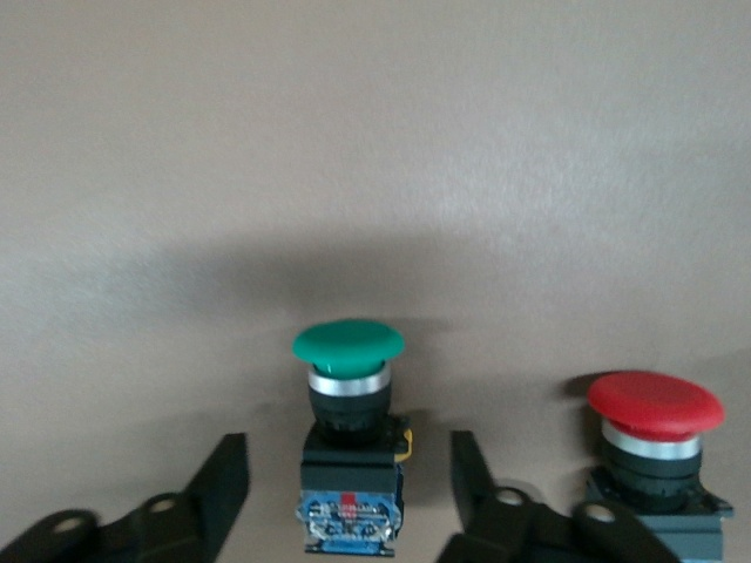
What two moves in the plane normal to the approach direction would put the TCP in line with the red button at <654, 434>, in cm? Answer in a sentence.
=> Slide 9.8 centimeters to the right and 1.4 centimeters up.
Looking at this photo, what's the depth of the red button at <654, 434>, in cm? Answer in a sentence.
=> The depth is 14.3 centimeters.
